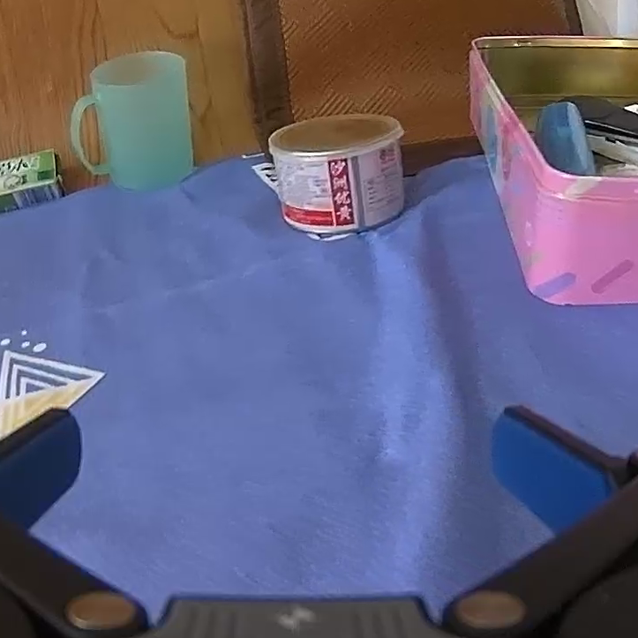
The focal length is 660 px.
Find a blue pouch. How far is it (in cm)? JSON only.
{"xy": [566, 136], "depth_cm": 36.9}
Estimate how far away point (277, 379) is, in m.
0.298
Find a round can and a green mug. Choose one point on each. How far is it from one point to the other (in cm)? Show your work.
Round can: at (337, 176), depth ≈ 39.7 cm
Green mug: at (138, 131), depth ≈ 52.0 cm
Gap across the image ≈ 16.2 cm
Depth gap = 52.0 − 39.7 = 12.3 cm
Total distance = √(gap across the image² + depth gap²) = √(16.2² + 12.3²) = 20.3 cm
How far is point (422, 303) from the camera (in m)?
0.326
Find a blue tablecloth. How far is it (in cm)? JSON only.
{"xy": [280, 361], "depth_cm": 30.8}
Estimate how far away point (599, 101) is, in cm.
48.1
